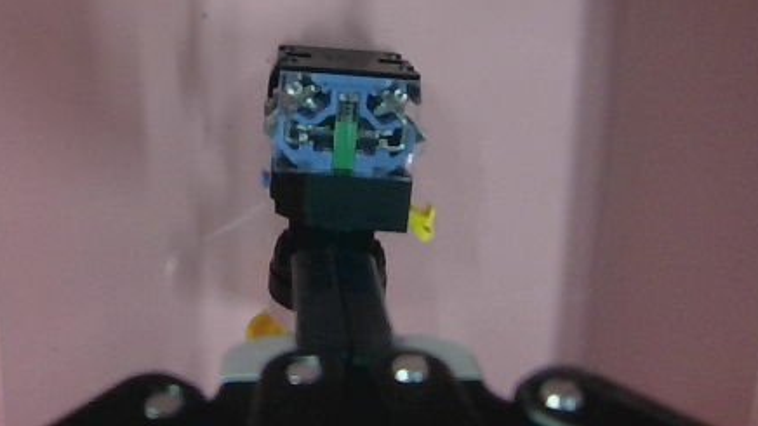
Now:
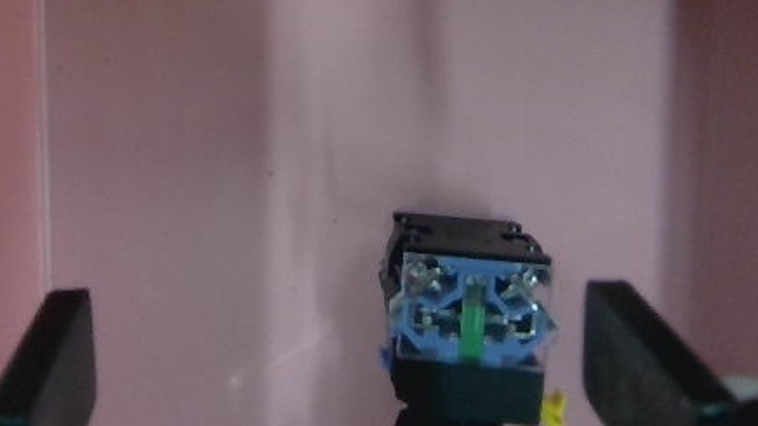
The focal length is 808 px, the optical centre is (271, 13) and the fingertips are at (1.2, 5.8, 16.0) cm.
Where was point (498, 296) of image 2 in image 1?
[370, 112]
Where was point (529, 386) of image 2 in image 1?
[398, 195]
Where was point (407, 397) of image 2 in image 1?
[286, 211]
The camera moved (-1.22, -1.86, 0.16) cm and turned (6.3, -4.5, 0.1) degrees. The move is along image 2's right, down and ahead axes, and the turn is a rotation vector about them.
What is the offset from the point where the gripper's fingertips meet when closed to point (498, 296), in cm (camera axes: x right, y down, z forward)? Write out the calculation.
Match in image 1: (370, 112)
Lens distortion: small
With the camera's turn undone = (370, 112) rotated by (-6.3, 4.5, -0.1) degrees = (438, 206)
Disparity in y = 206 − 296 = -90 px
Pixels from centre = 206 − 13 = 193 px
Depth = (focal length × move down − pixels from centre × move ahead) ÷ disparity = (808 × (-1.86) − 193 × 0.16) ÷ (-90) = (-1502.88 − 30.88) ÷ (-90) = -1533.76 ÷ (-90) = 17.0 cm
Right of the camera = (x − centre x) × depth ÷ focal length = (498 − 271) × 17.0 ÷ 808 = 4.8 cm
Down from the camera = (y − centre y) × depth ÷ focal length = (296 − 13) × 17.0 ÷ 808 = 6.0 cm
Offset = (right, down, depth) − fingertips = (4.8, 6.0, 17.0) − (1.2, 5.8, 16.0) = (3.6, 0.2, 1.0) cm
Between the fingers? maybe
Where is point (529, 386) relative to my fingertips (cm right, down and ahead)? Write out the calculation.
Match in image 1: (398, 195)
Lens distortion: small
With the camera's turn undone = (398, 195) rotated by (-6.3, 4.5, -0.1) degrees = (470, 295)
Disparity in y = 295 − 386 = -91 px
Pixels from centre = 295 − 13 = 282 px
Depth = (focal length × move down − pixels from centre × move ahead) ÷ disparity = (808 × (-1.86) − 282 × 0.16) ÷ (-91) = (-1502.88 − 45.12) ÷ (-91) = -1548 ÷ (-91) = 17.0 cm
Right of the camera = (x − centre x) × depth ÷ focal length = (529 − 271) × 17.0 ÷ 808 = 5.4 cm
Down from the camera = (y − centre y) × depth ÷ focal length = (386 − 13) × 17.0 ÷ 808 = 7.8 cm
Offset = (right, down, depth) − fingertips = (5.4, 7.8, 17.0) − (1.2, 5.8, 16.0) = (4.2, 2.0, 1.0) cm
Between the fingers? no
